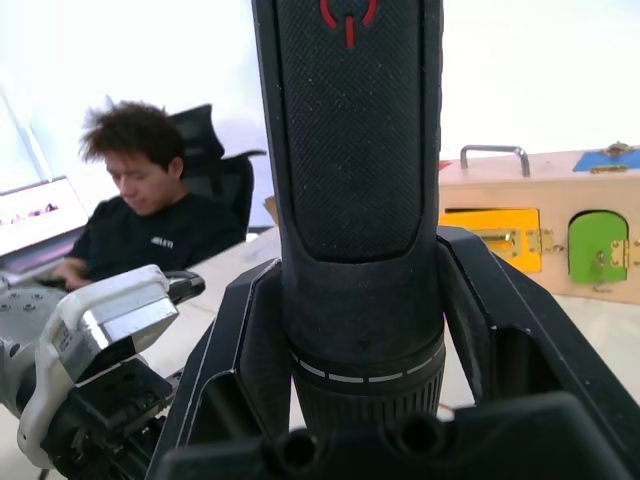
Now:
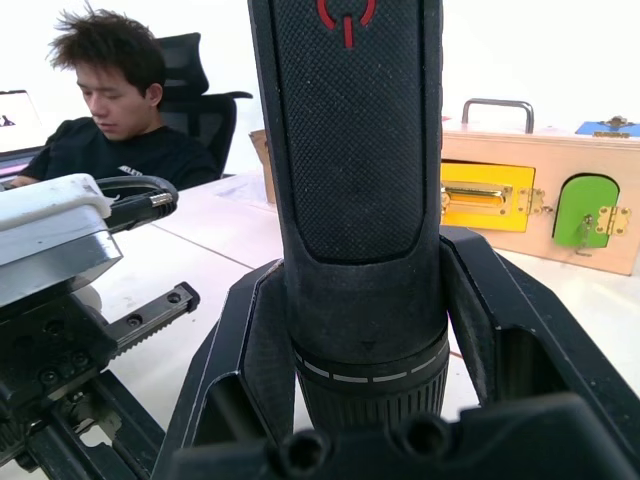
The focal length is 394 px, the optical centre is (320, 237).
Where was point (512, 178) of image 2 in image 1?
[517, 221]
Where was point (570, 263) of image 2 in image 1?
[593, 298]
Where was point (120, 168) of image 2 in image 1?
[153, 240]
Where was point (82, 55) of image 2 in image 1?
[109, 145]
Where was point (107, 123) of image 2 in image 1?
[137, 201]
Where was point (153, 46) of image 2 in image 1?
[169, 126]
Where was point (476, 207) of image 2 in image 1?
hidden
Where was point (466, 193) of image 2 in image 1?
hidden
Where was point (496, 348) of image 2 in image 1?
on the gripper
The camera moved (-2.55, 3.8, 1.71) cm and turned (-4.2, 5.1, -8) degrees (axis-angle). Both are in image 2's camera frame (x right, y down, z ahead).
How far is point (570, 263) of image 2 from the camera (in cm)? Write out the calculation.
In image 1: (593, 298)
Lens distortion: small
With the camera's turn undone = (593, 298) rotated by (4.2, -5.1, 8) degrees = (533, 299)
Shift in x = 533 - 570 = -37 px
Pixels from centre = 533 - 320 = 213 px
Depth = (focal length * move right - pixels from centre * move ahead) / shift = (394 * (-2.55) - 213 * 1.71) / (-37) = (-1004.7 - 364.23) / (-37) = -1368.93 / (-37) = 37.0 cm
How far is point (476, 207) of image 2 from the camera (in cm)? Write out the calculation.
In image 1: hidden, so can't triangulate
Estimated depth: about 40.5 cm
